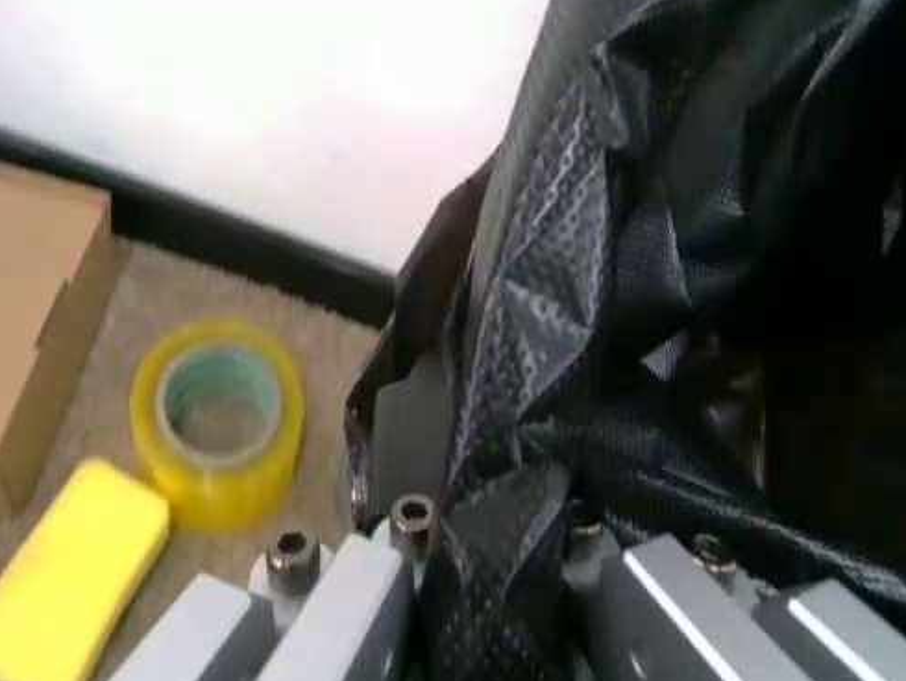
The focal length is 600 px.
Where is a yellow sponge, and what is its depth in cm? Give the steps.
Location: (34, 639)
Opposite edges: (17, 553), (118, 615)
Size in pixels = √((118 - 17)² + (615 - 553)²) = 119 px
Physical size ≈ 6.7 cm
Distance from the camera = focal length × physical size / size in pixels = 600 × 6.7 / 119 = 33.8 cm
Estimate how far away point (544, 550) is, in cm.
8.4
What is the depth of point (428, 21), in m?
0.396
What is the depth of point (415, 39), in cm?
40.4
